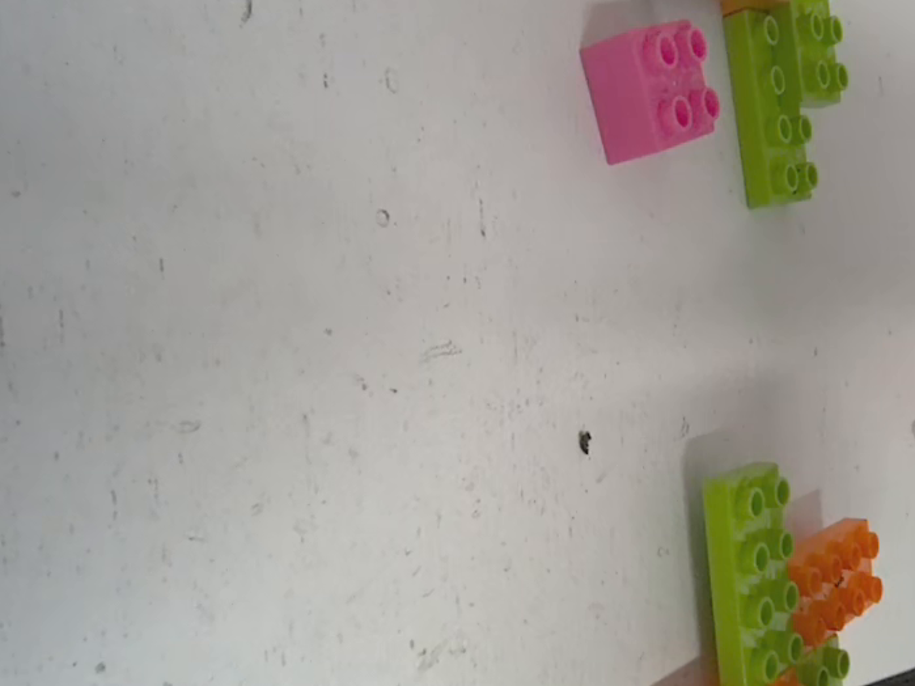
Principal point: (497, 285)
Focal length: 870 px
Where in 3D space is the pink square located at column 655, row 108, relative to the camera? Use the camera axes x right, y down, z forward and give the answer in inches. (0.9, -2.6, 9.8)
